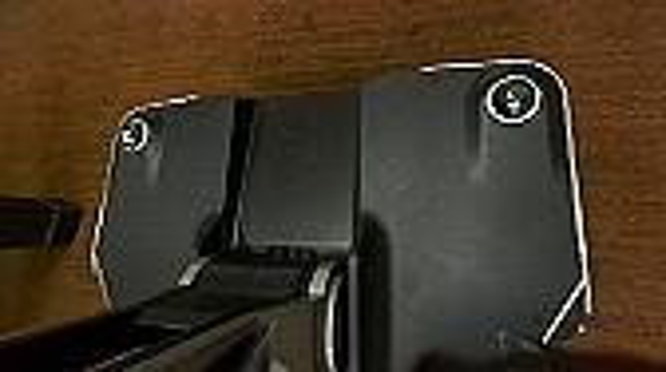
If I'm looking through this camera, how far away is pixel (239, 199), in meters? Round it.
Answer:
That's 0.52 m.
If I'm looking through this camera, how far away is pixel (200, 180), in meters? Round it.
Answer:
That's 0.52 m.
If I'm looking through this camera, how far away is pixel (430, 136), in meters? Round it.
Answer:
That's 0.42 m.
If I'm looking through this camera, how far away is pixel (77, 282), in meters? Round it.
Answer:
That's 0.91 m.
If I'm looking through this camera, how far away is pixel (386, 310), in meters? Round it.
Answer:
That's 0.40 m.
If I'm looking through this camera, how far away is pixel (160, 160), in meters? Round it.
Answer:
That's 0.55 m.
